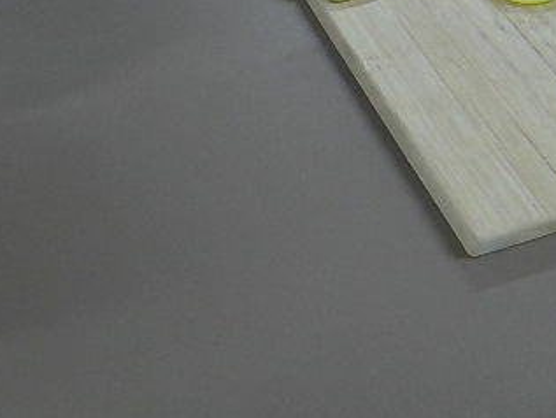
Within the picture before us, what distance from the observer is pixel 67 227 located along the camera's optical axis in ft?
1.508

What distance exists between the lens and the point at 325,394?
399mm

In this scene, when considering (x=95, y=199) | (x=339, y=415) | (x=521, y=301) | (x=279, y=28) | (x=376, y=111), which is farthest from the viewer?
(x=279, y=28)

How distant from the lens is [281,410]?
15.54 inches

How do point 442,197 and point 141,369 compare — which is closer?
point 141,369

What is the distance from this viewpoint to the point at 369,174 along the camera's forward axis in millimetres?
484

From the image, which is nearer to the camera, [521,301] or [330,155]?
[521,301]

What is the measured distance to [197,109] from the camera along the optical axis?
1.696ft

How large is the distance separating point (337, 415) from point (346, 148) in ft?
0.558

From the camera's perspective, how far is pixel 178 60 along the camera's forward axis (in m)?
0.547

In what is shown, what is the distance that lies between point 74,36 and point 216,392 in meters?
0.291

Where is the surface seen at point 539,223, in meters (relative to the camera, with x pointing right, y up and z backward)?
(0.138, -0.007, -0.443)

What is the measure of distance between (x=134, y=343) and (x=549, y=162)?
0.250 m

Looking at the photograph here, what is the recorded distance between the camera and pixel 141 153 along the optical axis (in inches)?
19.48

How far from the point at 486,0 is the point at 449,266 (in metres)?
0.209

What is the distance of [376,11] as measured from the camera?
55.0 centimetres

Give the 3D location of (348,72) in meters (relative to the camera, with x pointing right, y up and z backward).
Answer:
(0.046, 0.090, -0.539)

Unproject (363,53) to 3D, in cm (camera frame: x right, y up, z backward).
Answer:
(5.5, 10.0, -52.5)

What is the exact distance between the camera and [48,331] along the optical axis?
419 mm

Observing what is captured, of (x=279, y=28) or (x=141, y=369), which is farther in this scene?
(x=279, y=28)

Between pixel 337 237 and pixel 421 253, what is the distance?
46 mm

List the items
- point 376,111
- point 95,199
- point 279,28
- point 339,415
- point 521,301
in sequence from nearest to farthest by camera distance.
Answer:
point 339,415 < point 521,301 < point 95,199 < point 376,111 < point 279,28

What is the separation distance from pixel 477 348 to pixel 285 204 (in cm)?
13.0
